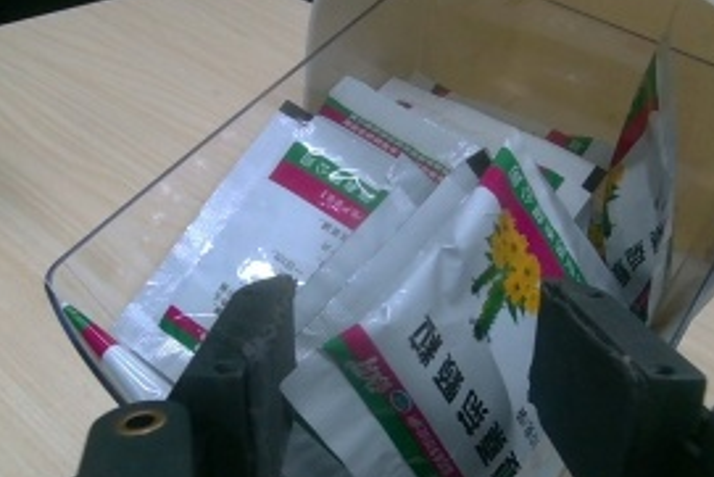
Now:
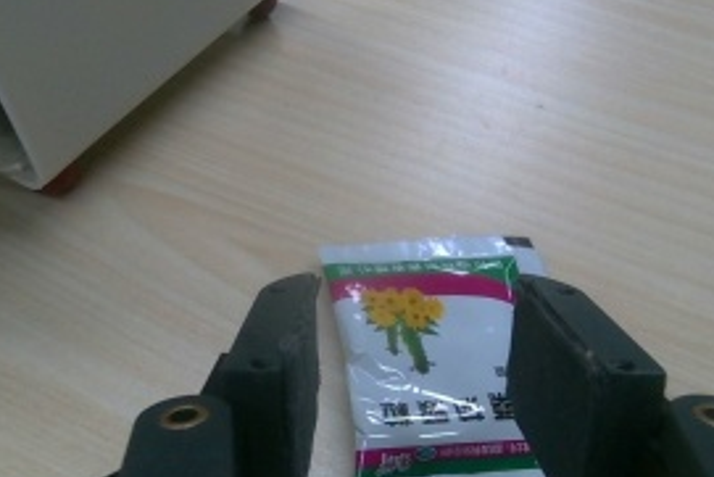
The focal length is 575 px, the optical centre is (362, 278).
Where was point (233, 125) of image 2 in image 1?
hidden
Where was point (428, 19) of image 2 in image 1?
[711, 357]
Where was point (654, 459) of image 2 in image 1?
on the gripper
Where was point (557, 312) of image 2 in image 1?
on the gripper
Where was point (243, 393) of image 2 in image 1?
on the gripper
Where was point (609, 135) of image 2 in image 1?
out of view
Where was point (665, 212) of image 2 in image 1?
out of view
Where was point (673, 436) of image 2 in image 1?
on the gripper
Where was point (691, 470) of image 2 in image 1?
on the gripper
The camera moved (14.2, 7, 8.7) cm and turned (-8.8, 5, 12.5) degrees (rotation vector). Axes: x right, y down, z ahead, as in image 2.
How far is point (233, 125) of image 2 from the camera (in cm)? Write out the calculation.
In image 1: hidden, so can't triangulate
Depth ≈ 20.6 cm
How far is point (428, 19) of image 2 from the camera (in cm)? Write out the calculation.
In image 1: (711, 357)
Lens distortion: small
With the camera's turn undone = (711, 357) rotated by (8.8, -5, -12.5) degrees = (645, 199)
Shift in x = 645 − 428 = 217 px
Pixels from centre = 645 − 362 = 283 px
Depth = (focal length × move right − pixels from centre × move ahead) ÷ shift = (575 × 14.2 − 283 × 8.7) ÷ 217 = (8165 − 2462.1) ÷ 217 = 5702.9 ÷ 217 = 26.3 cm
